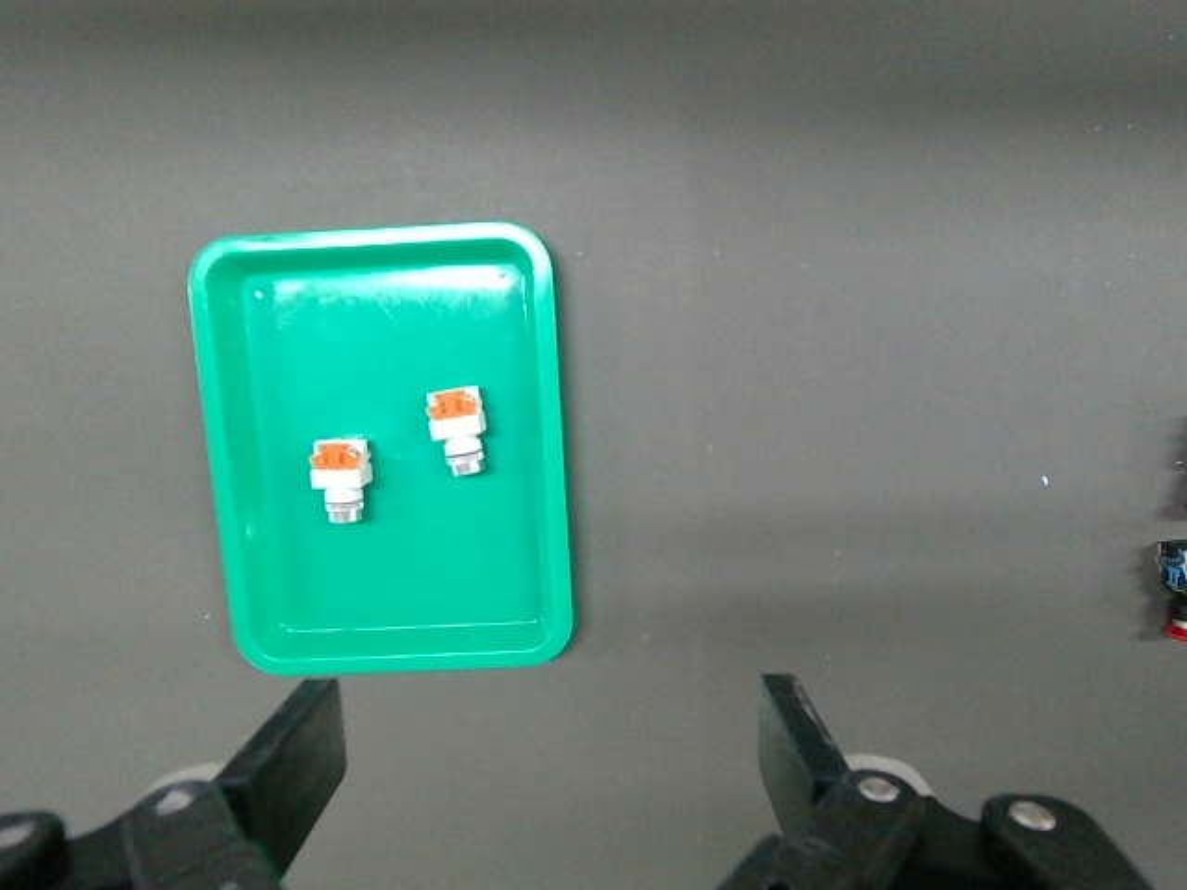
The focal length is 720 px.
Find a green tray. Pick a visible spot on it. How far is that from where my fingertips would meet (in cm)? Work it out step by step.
Where the fingertips would meet: pixel (554, 724), depth: about 16.4 cm
Green tray: pixel (327, 332), depth: about 54.8 cm
Ahead = object depth - fingertip depth = 54.8 - 16.4 = 38.4 cm
Right of the fingertips: about -19.7 cm
Down from the fingertips: about -15.4 cm
Total distance = sqrt(ahead^2 + right^2 + down^2) = sqrt(38.4^2 + (-19.7)^2 + (-15.4)^2) = 45.8 cm
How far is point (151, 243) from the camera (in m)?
0.54
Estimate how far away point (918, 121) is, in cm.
51.9
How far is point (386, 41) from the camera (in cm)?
51.6
